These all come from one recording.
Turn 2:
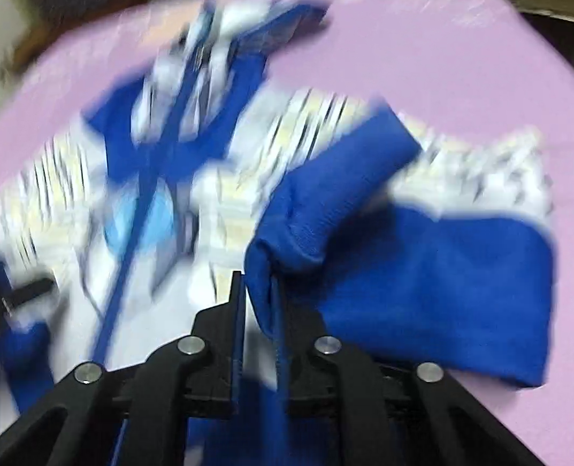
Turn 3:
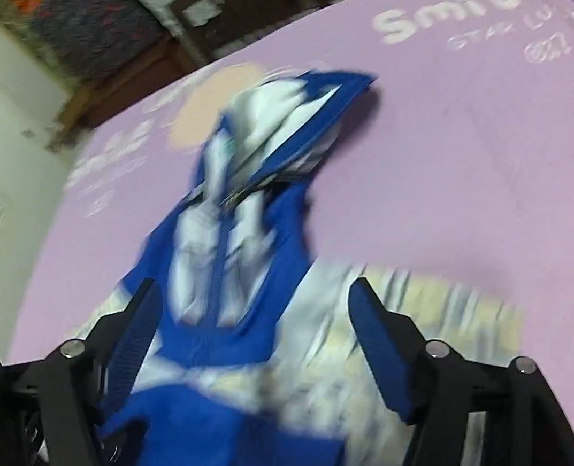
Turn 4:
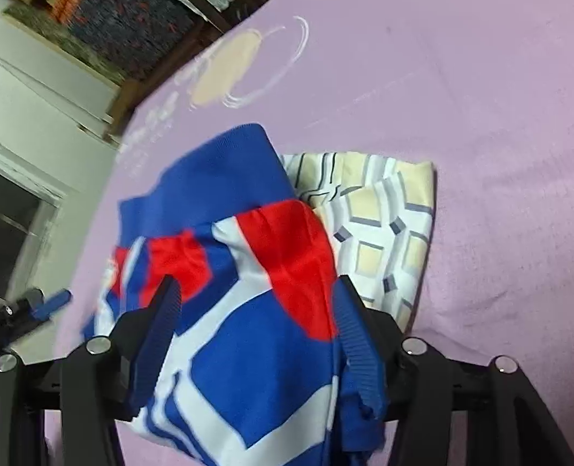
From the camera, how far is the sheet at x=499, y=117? The depth is 15.4 cm.
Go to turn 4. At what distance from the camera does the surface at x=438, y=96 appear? 19.0 cm from the camera.
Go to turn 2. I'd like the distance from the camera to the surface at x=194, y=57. I'd say 26.0 cm.
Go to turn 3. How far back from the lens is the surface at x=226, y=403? The surface at x=226, y=403 sits about 18.5 cm away.
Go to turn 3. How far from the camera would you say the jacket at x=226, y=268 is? 24.4 cm from the camera.
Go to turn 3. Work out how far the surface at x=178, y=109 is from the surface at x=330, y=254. It comes to 35.3 cm.
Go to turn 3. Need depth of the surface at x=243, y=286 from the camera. Its depth is about 22.8 cm.
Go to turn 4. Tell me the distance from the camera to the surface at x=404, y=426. 5.7 cm or so.
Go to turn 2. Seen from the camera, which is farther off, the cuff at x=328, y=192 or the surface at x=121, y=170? It's the surface at x=121, y=170.
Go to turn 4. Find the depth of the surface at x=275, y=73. The depth is 34.5 cm.
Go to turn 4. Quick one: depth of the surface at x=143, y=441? Maybe 22.6 cm.
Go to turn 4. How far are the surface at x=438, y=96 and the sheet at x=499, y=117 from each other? The distance is about 4.9 cm.
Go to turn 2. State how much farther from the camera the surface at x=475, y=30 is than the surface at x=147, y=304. The surface at x=475, y=30 is 11.5 cm farther back.
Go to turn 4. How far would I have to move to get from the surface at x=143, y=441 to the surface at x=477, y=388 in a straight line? About 27.4 cm.
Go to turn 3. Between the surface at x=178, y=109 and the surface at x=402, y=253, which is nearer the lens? The surface at x=402, y=253 is in front.
